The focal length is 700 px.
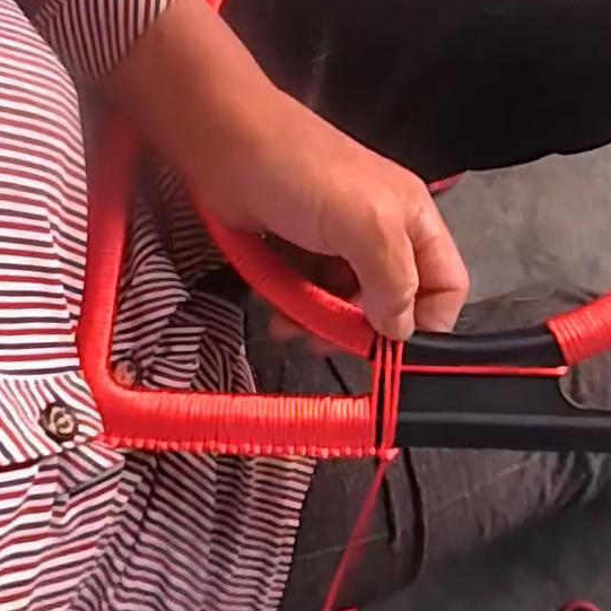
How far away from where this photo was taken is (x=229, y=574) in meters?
0.361

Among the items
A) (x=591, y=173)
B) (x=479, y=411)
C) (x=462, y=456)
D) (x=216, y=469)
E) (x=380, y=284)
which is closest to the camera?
(x=380, y=284)

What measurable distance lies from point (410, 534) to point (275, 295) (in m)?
0.164

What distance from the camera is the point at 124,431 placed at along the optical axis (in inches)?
11.80

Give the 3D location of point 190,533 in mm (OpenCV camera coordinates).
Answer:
(-51, 97, 345)

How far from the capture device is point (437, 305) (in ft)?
0.995

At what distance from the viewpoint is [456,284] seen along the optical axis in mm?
302

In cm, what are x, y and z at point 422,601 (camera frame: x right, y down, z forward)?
(10.7, 25.7, 71.1)

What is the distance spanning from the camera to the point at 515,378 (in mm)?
296

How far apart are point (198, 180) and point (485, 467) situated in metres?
0.236

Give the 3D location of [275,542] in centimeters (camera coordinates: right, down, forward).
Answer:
(-1.4, 10.8, 36.8)

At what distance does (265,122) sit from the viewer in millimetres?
265

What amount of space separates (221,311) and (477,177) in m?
0.457

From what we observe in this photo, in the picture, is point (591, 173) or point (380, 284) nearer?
point (380, 284)

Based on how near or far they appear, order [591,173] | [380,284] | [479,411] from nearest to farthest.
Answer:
[380,284]
[479,411]
[591,173]

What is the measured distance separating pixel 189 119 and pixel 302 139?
0.051m

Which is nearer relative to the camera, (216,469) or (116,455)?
(116,455)

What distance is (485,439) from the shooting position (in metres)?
0.296

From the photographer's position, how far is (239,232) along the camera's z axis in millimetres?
308

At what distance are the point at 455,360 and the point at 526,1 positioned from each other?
0.173 metres

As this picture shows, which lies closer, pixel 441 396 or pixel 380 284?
pixel 380 284

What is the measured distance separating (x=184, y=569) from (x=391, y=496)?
0.108 metres

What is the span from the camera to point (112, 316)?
308mm
